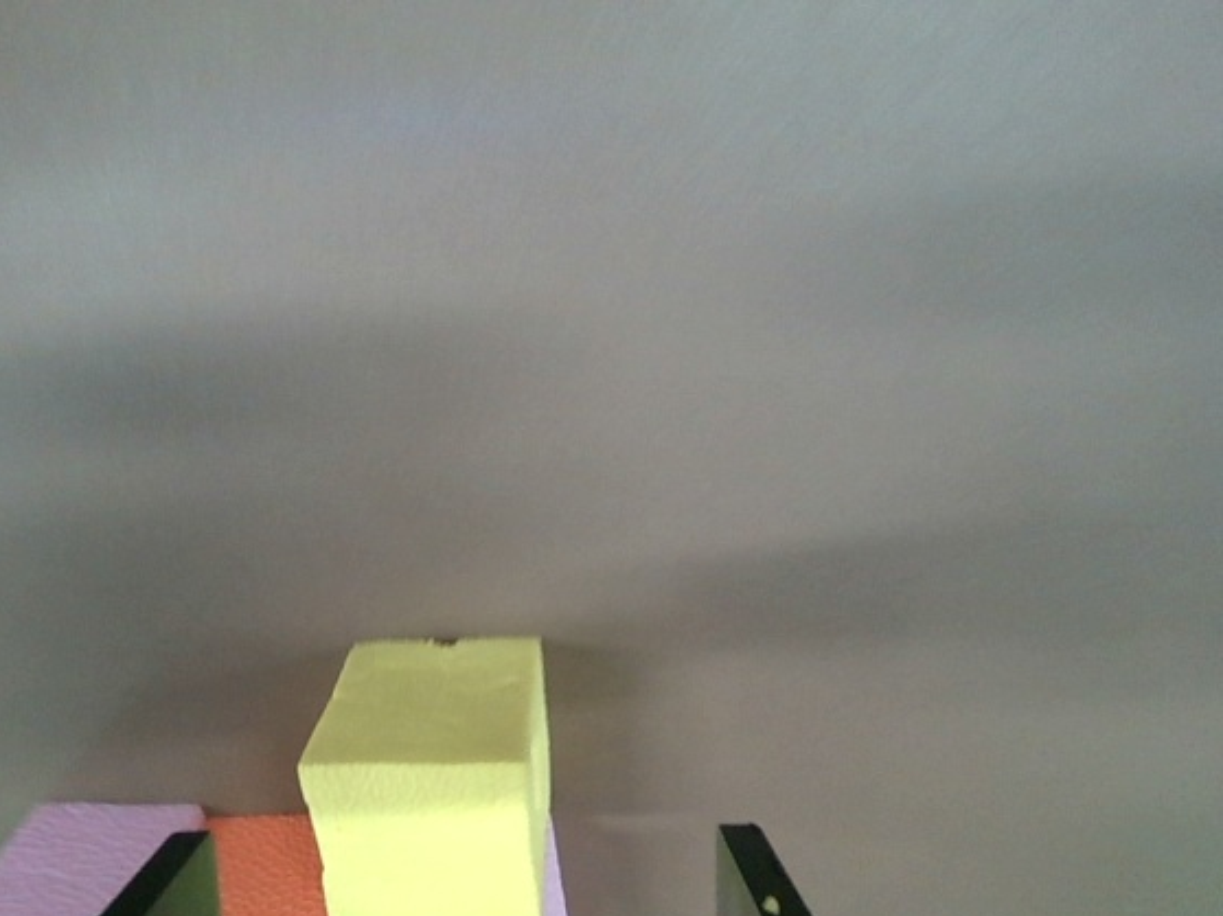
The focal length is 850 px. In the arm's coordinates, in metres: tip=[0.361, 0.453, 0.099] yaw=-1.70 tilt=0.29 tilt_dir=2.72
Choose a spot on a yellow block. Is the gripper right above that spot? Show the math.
Yellow block: pixel (426, 761)
Going straight down, the gripper lands at: (515, 597)
Offset right in the image: about -0.017 m
Offset up in the image: about -0.013 m
Image right, in the arm's axes = (cos(yaw), sin(yaw)) = (cos(-1.70), sin(-1.70)) = (-0.129, -0.992)
Image up, in the arm's axes = (-sin(yaw), cos(yaw)) = (0.992, -0.129)
Move = offset right * image right + offset up * image up = -0.017 * (-0.129, -0.992) + (-0.013) * (0.992, -0.129) = (-0.011, 0.019) m
New position = tip + move = (0.361, 0.453) + (-0.011, 0.019) = (0.350, 0.472) m
Length of the move = sqrt((-0.011)^2 + 0.019^2) = 0.022 m
Lined up (within 0.02 m)? 0.022 >= 0.02, so no
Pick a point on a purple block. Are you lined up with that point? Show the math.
Purple block: pixel (66, 864)
Going straight down, the gripper lands at: (515, 597)
Offset right in the image: about -0.143 m
Offset up in the image: about -0.083 m
Image right, in the arm's axes = (cos(yaw), sin(yaw)) = (cos(-1.70), sin(-1.70)) = (-0.129, -0.992)
Image up, in the arm's axes = (-sin(yaw), cos(yaw)) = (0.992, -0.129)
Move = offset right * image right + offset up * image up = -0.143 * (-0.129, -0.992) + (-0.083) * (0.992, -0.129) = (-0.064, 0.153) m
New position = tip + move = (0.361, 0.453) + (-0.064, 0.153) = (0.297, 0.606) m
Length of the move = sqrt((-0.064)^2 + 0.153^2) = 0.166 m
Lined up (within 0.02 m)? 0.166 >= 0.02, so no
